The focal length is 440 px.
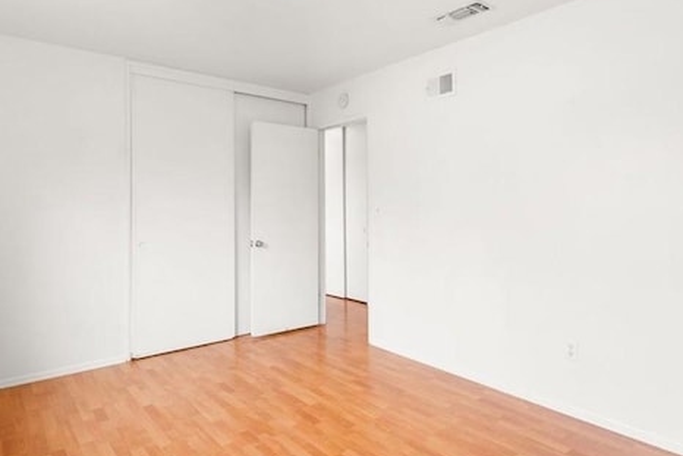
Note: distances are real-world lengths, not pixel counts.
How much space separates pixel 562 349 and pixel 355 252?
3758mm

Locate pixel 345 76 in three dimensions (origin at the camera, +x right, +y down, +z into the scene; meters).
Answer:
(0.03, -1.50, 4.39)

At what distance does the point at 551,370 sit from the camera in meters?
2.93

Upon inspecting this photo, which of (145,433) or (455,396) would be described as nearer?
(145,433)

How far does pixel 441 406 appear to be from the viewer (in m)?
2.92

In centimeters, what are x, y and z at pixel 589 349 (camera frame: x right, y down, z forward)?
(151, 74, 275)

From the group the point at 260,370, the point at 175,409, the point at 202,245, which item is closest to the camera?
the point at 175,409

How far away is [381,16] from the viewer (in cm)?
297

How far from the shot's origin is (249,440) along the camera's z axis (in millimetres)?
2460

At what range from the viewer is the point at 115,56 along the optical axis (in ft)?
11.9

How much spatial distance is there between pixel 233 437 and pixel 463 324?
6.13 feet

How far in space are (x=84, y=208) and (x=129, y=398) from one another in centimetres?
155

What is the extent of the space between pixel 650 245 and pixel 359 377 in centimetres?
210

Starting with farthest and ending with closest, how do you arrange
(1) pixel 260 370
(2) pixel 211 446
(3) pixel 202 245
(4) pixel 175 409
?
(3) pixel 202 245
(1) pixel 260 370
(4) pixel 175 409
(2) pixel 211 446

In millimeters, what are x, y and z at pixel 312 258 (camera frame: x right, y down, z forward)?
(-328, 343, 4947)

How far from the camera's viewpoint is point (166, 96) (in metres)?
3.96

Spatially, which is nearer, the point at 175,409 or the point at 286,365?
the point at 175,409

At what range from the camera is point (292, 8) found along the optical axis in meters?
2.81

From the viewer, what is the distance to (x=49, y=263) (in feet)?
11.0

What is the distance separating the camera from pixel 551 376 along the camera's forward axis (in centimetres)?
293

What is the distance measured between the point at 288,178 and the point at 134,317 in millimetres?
2017

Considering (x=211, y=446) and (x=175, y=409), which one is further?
(x=175, y=409)

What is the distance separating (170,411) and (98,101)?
2.51m
